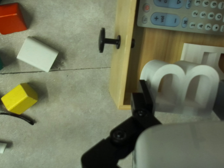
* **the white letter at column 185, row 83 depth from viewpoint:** 15.0 cm.
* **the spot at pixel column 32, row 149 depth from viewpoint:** 34.8 cm.
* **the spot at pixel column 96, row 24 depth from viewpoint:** 30.5 cm.
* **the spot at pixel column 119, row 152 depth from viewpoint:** 9.8 cm.
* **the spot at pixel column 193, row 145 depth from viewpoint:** 7.0 cm.
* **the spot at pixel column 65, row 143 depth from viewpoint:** 36.3 cm.
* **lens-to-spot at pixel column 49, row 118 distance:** 33.7 cm.
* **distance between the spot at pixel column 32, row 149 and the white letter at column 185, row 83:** 33.3 cm.
